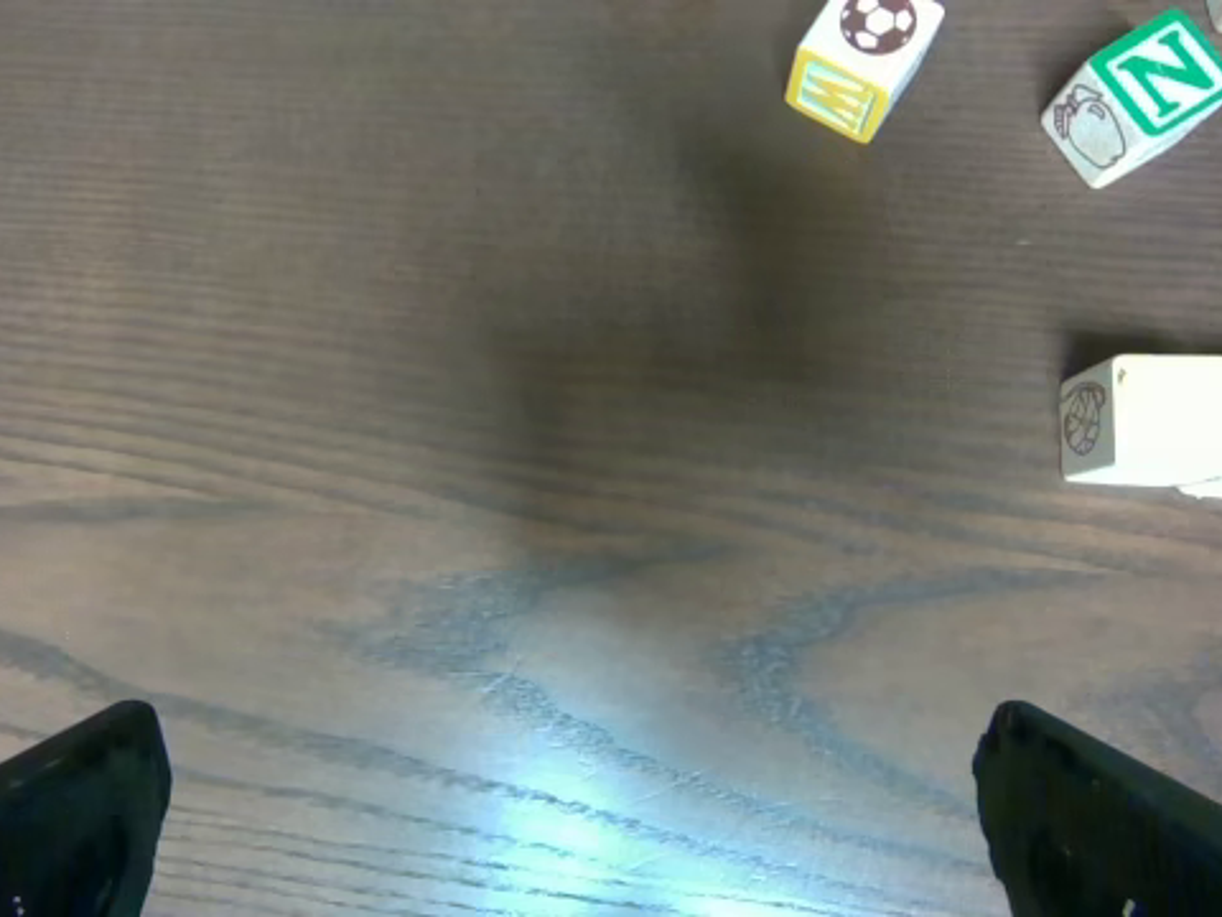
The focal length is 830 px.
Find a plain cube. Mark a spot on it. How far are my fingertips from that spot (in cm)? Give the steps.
Where the fingertips would meet: pixel (554, 753), depth: about 9.5 cm
Plain cube: pixel (1149, 406), depth: about 20.8 cm
Ahead = object depth - fingertip depth = 20.8 - 9.5 = 11.3 cm
Right of the fingertips: about 14.9 cm
Down from the fingertips: about -4.7 cm
Distance = sqrt(ahead^2 + right^2 + down^2) = sqrt(11.3^2 + 14.9^2 + (-4.7)^2) = 19.3 cm
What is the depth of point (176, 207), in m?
0.28
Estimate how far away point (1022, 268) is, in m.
0.25
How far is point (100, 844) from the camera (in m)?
0.09
